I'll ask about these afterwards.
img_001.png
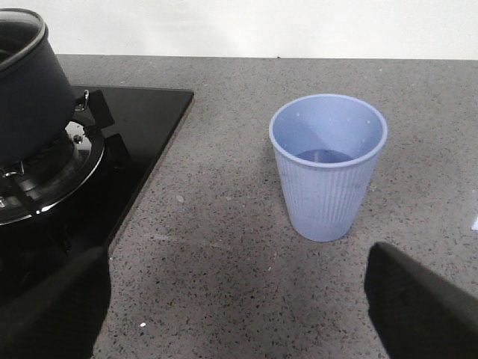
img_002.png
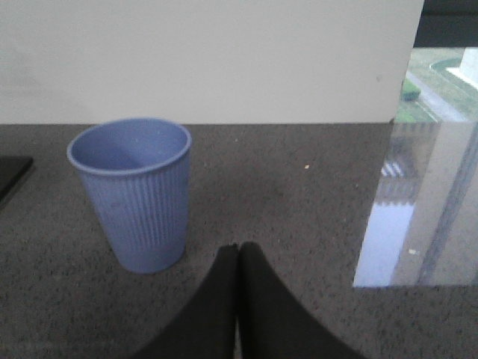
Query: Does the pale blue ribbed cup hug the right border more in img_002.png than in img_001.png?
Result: no
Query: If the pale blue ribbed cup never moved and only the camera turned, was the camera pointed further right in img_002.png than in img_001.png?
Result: yes
